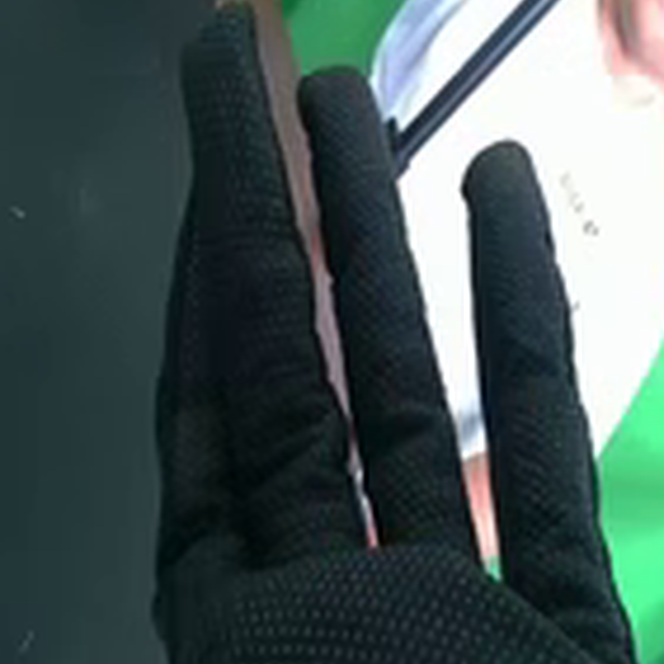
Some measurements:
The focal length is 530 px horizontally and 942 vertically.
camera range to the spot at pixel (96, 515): 22.0 centimeters
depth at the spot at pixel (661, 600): 116.1 centimeters
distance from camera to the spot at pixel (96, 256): 25.4 centimeters
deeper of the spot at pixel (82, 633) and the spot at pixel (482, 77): the spot at pixel (482, 77)
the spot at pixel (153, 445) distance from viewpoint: 25.3 centimeters
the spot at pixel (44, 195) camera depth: 23.9 centimeters
